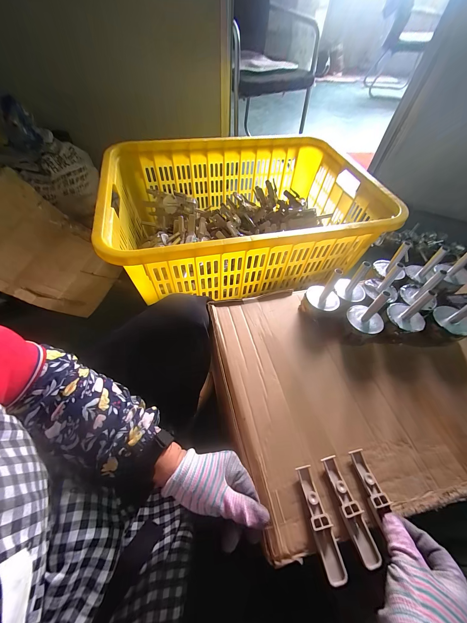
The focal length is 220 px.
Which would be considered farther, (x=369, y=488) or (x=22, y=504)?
(x=369, y=488)

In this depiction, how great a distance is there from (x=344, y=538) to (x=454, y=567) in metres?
0.10

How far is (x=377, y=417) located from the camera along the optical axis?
335 millimetres

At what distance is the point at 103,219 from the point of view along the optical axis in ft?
1.71

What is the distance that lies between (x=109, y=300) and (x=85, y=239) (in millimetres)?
311

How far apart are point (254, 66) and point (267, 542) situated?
182.4 cm

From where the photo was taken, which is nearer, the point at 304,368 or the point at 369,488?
the point at 369,488

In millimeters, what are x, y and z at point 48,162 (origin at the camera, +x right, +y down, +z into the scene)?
(-677, -545, 816)

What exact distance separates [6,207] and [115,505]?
1.01m

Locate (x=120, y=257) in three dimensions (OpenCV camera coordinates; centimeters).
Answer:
(-23.2, -11.0, 45.6)

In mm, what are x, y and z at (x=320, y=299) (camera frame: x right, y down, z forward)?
(164, -22, 422)

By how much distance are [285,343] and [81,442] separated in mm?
323

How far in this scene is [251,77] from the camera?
1065 mm

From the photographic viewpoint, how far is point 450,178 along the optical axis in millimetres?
1077

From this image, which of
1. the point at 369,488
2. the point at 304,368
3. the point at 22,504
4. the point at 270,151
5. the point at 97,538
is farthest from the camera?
the point at 270,151

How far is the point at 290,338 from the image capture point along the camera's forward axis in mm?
408

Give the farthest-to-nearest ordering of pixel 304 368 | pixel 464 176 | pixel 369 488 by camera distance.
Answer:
pixel 464 176, pixel 304 368, pixel 369 488

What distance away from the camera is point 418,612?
0.588 feet

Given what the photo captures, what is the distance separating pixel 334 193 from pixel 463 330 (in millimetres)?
686

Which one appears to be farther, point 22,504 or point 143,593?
point 143,593

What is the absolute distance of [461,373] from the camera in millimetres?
385

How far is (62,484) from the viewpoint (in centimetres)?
25.8

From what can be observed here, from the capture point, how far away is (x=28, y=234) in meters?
0.83
